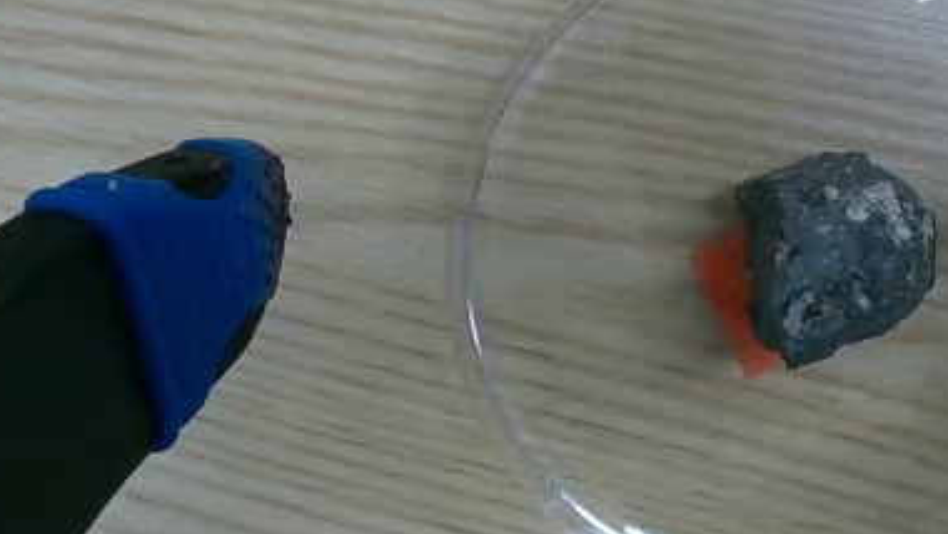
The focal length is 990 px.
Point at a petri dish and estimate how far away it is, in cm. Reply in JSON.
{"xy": [871, 482], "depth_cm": 13.6}
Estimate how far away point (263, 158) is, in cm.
10.7
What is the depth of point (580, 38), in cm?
13.4
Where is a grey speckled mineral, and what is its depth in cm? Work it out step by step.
Position in the image: (839, 228)
Endpoints: (828, 152), (852, 343)
Size in the image = sqrt((852 - 828)^2 + (343 - 152)^2) = 193 px
Real size ≈ 2.4 cm
Depth = focal length * real size / size in the image = 990 * 2.4 / 193 = 12.3 cm
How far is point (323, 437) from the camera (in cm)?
14.1
